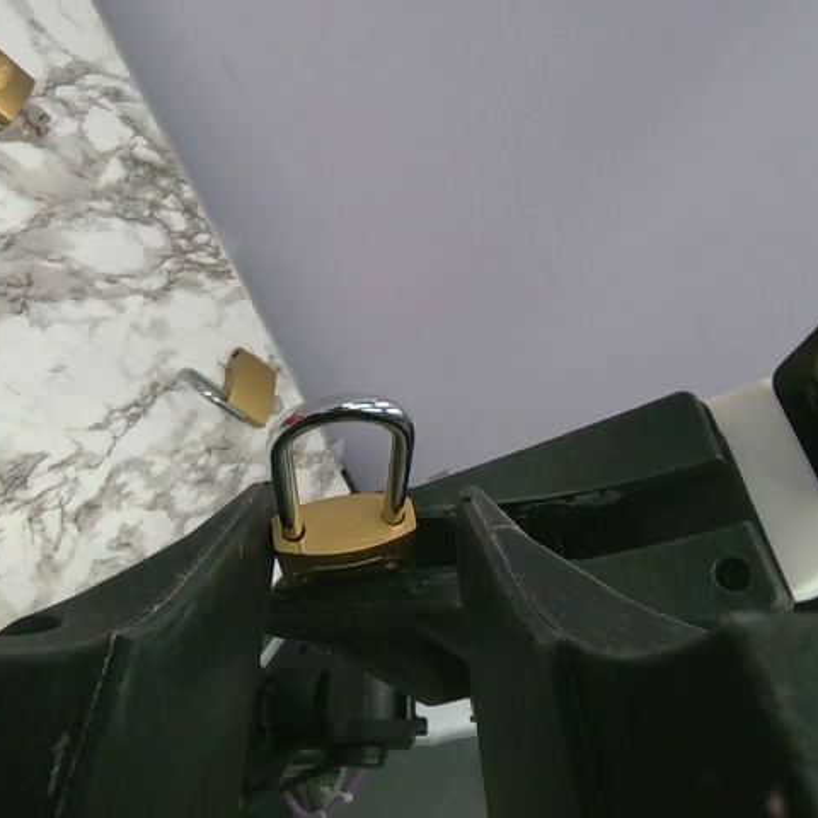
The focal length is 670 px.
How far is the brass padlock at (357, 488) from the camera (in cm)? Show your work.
Physical size ~ 2.5 cm
Endpoints: (274, 490), (405, 488)
Size in the image = sqrt((405 - 274)**2 + (490 - 488)**2) = 131 px
Depth = focal length * physical size / size in the image = 670 * 2.5 / 131 = 12.8 cm
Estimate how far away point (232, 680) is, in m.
0.11
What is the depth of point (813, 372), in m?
0.17
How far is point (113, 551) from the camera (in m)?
0.49
